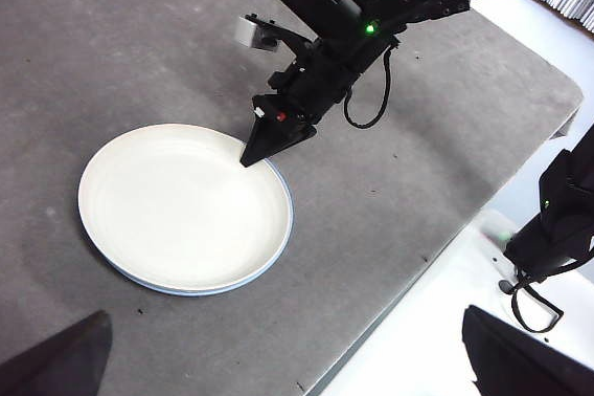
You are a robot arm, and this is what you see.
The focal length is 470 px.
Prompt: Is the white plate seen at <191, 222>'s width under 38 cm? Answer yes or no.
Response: Yes

